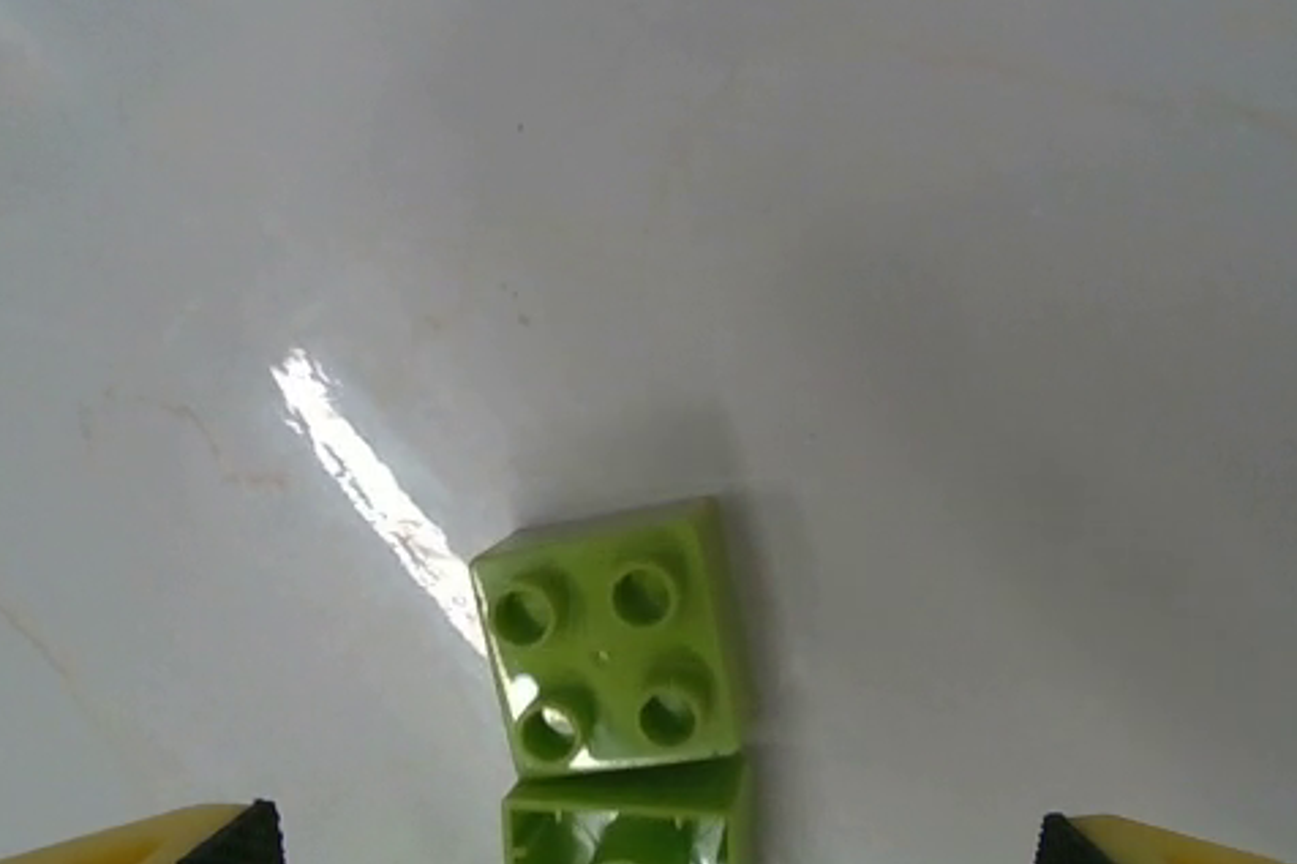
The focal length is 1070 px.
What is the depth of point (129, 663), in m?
0.18
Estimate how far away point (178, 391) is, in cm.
16.7
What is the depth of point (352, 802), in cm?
17.2
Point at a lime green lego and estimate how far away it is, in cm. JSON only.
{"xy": [614, 641], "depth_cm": 14.0}
